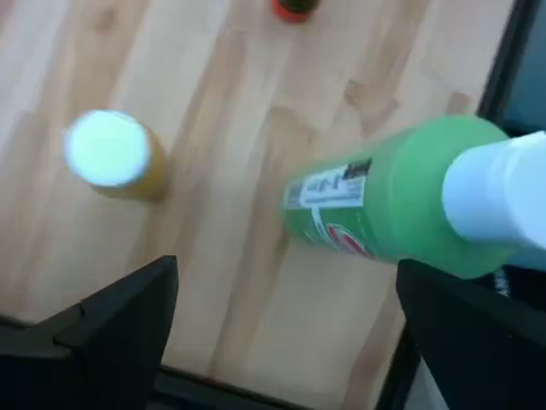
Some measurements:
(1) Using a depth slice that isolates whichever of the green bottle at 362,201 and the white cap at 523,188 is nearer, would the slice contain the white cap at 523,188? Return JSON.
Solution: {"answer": "yes"}
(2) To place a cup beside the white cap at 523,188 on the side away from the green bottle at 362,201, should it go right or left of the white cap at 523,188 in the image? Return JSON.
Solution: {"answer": "right"}
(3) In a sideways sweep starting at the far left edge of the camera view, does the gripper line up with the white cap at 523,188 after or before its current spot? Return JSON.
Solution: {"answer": "after"}
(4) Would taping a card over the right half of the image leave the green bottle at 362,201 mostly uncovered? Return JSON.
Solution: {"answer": "no"}
